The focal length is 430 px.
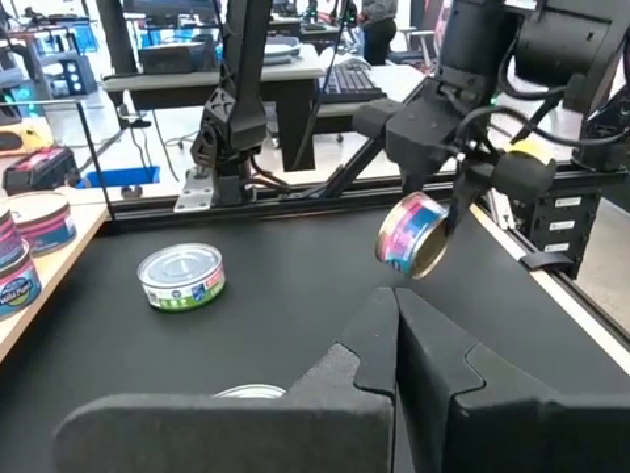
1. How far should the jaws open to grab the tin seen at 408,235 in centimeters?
7.4 cm
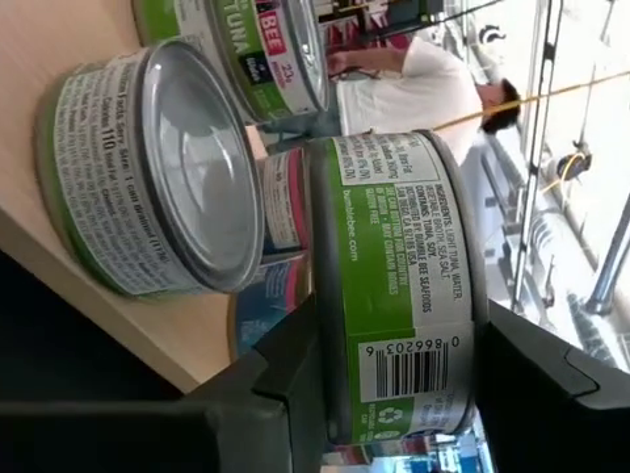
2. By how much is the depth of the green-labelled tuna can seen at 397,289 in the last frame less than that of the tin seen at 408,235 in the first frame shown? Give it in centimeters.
33.3 cm
